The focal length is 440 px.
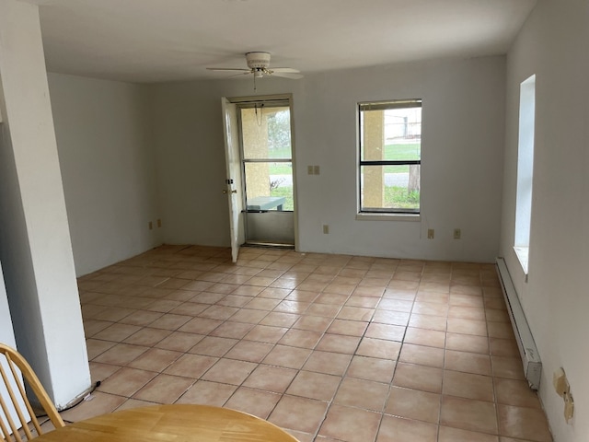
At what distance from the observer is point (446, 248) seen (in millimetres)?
4938

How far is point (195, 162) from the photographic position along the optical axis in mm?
5887

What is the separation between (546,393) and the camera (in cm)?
226

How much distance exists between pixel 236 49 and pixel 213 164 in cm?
235

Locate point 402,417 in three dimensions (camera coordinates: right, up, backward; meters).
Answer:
(0.57, -1.03, -2.29)

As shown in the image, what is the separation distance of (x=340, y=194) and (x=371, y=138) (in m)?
0.75

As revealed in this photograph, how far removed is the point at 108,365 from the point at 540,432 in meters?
2.61

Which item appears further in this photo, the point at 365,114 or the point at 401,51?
the point at 365,114

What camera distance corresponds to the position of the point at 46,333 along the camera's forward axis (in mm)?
2387

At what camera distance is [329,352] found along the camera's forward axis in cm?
302

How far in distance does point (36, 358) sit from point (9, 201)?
35.2 inches

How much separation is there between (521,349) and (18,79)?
129 inches

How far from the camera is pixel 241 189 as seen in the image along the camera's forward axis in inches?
232

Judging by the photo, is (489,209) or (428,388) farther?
(489,209)

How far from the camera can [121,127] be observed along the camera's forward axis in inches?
215

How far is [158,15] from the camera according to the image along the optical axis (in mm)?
2611

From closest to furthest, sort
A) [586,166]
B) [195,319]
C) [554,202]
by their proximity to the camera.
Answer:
[586,166], [554,202], [195,319]

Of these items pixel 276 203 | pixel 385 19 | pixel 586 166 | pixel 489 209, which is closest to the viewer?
pixel 586 166

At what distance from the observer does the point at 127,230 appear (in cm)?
564

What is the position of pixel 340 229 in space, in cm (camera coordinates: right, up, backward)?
(57, -11, -535)

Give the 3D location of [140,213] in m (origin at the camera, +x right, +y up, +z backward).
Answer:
(-2.07, 0.10, -5.85)

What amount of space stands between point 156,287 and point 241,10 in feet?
9.70

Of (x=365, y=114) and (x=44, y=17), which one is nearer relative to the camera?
(x=44, y=17)
